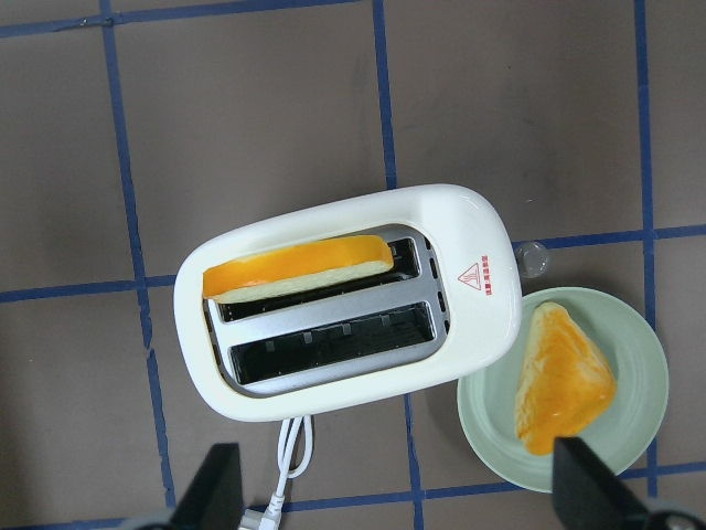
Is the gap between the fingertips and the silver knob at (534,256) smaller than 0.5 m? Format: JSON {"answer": true}
